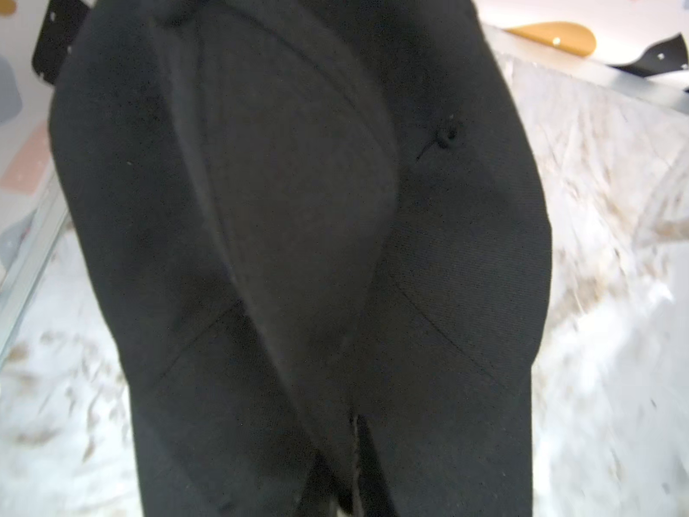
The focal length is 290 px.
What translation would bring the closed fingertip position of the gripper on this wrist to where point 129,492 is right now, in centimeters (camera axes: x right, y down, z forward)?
(-9.7, 4.6, 3.2)

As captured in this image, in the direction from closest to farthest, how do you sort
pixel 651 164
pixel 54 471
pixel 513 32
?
pixel 54 471, pixel 651 164, pixel 513 32

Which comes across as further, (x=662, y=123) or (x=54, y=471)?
(x=662, y=123)

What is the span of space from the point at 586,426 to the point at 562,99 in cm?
15.7

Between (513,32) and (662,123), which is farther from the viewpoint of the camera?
(513,32)

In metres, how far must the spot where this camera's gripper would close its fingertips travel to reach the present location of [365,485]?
0.031

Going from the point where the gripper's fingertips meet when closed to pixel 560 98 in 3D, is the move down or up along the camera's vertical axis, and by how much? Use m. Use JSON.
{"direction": "up", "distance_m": 0.135}

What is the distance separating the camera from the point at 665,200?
0.152 metres

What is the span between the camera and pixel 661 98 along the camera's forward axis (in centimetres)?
17.0

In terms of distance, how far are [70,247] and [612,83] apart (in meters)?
0.310

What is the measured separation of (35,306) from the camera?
140 millimetres

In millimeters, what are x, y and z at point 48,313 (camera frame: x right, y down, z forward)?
(-146, 26, 139)

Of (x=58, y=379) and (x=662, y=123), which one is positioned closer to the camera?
(x=58, y=379)

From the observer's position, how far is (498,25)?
0.184m

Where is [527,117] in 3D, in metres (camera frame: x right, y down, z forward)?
(0.099, -0.071, 0.160)

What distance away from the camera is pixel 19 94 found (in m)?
0.174

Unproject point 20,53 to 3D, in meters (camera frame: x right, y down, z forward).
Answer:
(-0.189, -0.112, 0.170)

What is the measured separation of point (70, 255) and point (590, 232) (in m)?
0.264

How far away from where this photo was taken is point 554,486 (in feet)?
0.420

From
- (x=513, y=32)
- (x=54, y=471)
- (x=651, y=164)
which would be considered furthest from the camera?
(x=513, y=32)

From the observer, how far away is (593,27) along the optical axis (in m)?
0.169

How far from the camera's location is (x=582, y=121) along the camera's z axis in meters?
0.159

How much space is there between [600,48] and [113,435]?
1.071 ft

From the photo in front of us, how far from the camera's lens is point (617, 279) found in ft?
0.474

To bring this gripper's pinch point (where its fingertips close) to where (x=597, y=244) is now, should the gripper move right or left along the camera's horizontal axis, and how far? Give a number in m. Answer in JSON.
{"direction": "right", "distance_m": 0.129}

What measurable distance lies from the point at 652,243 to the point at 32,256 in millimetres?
314

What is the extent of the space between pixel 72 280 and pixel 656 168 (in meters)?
0.305
